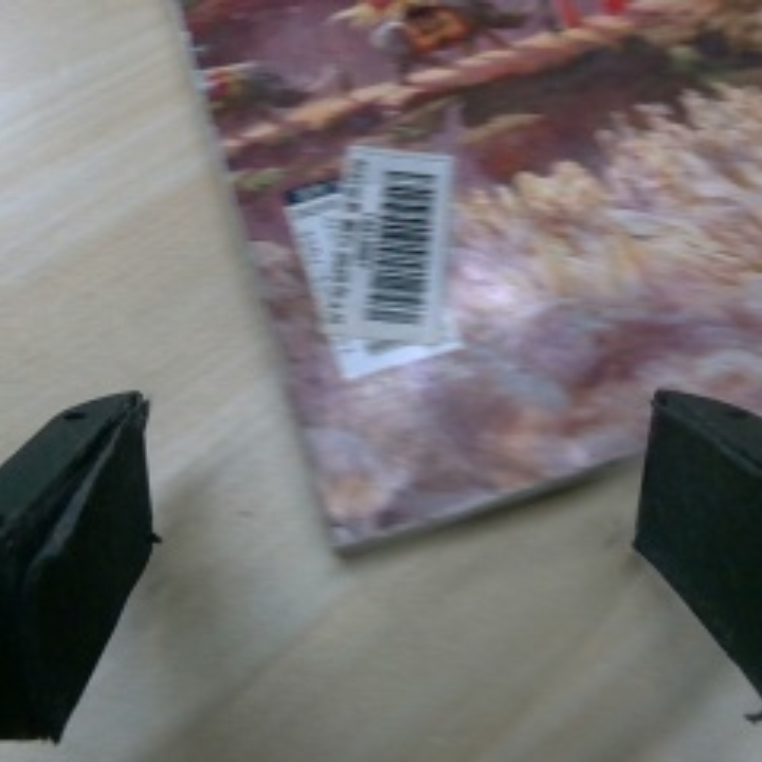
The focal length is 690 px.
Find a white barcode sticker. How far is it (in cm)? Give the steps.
Position in the image: (395, 182)
Edge pixels: (337, 240), (445, 249)
Size in pixels = √((445 − 337)² + (249 − 240)²) = 108 px
Physical size ≈ 2.0 cm
Depth = focal length × physical size / size in pixels = 690 × 2.0 / 108 = 12.8 cm
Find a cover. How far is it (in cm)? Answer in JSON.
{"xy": [592, 201], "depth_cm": 12.4}
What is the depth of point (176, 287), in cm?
12.6
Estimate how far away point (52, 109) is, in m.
0.14
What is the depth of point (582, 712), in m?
0.10
